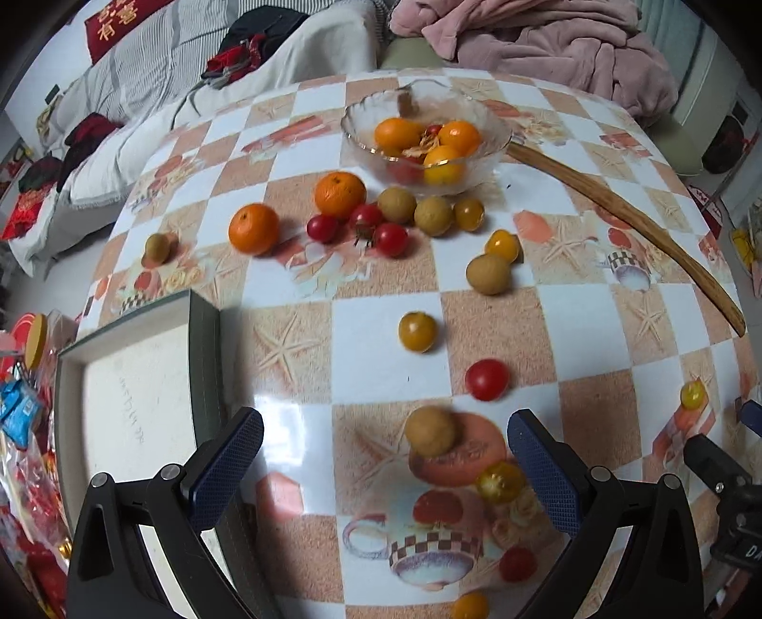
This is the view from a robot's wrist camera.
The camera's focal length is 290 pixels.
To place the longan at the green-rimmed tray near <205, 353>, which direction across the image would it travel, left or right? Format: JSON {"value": "left"}
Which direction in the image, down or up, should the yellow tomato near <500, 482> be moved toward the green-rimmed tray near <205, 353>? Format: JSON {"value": "up"}
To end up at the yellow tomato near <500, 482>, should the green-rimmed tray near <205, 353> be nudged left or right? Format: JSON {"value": "right"}
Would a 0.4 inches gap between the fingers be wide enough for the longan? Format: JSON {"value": false}
